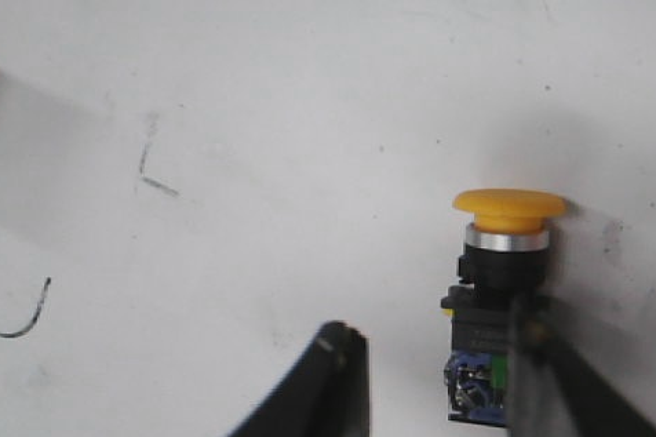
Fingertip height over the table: 13.8 cm
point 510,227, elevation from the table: 2.8 cm
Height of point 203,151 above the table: 0.0 cm
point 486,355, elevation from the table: 2.9 cm
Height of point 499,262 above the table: 3.0 cm
